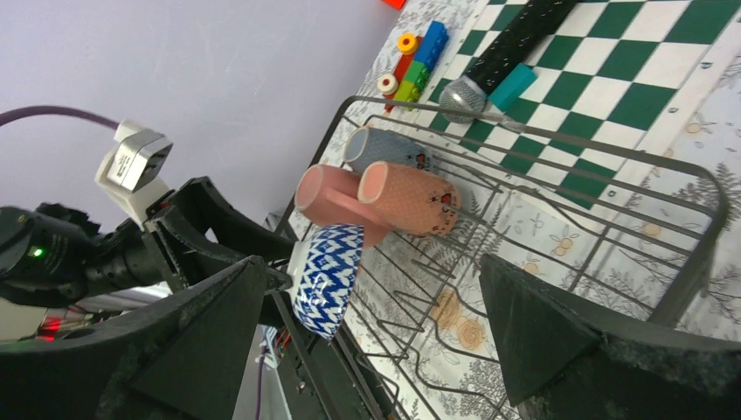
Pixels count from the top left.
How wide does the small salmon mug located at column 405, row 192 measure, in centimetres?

5.9 cm

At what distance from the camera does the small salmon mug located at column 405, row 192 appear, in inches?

13.8 in

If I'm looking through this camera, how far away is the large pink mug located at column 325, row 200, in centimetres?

41.3 cm

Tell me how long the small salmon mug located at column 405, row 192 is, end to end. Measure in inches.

4.0 in

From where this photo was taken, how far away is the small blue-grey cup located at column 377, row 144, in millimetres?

399 mm

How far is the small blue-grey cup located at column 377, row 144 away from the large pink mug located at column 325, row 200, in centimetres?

8.2 cm

